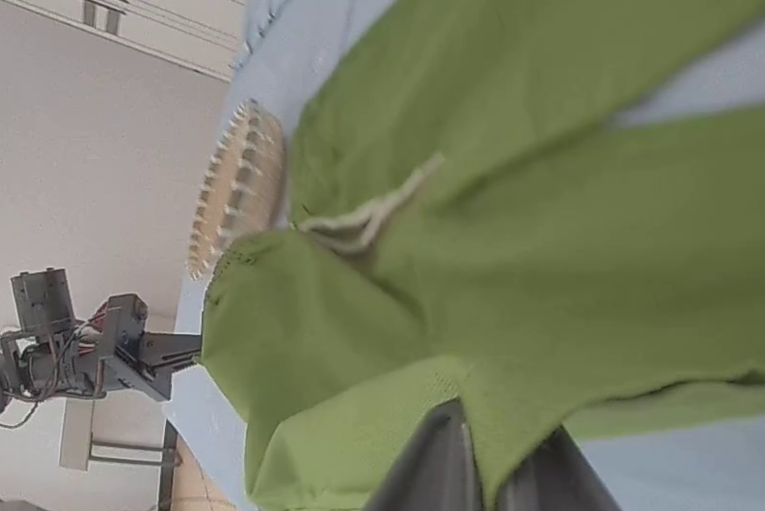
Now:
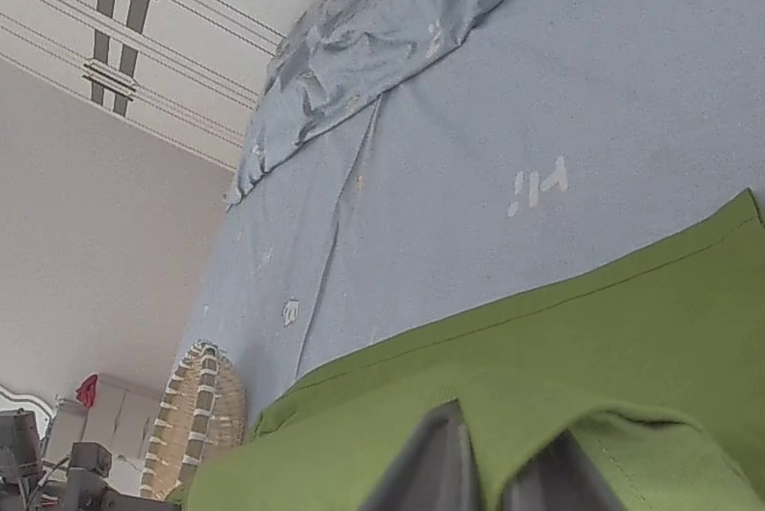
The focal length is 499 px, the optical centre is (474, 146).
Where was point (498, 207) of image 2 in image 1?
out of view
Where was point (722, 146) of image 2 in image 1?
out of view
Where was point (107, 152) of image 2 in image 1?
[101, 73]
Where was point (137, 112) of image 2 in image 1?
[130, 27]
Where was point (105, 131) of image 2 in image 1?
[98, 53]
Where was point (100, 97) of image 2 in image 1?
[92, 16]
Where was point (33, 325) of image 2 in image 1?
[44, 260]
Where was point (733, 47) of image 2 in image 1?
out of view
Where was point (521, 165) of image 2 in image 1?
out of view
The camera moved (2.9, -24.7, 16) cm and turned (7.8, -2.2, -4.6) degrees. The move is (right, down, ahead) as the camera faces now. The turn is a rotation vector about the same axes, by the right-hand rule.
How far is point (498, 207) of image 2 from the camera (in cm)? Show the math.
Match in image 1: out of view, so can't triangulate
Depth: about 34.1 cm
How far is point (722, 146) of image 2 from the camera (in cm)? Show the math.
Match in image 1: out of view, so can't triangulate
Depth: about 22.3 cm
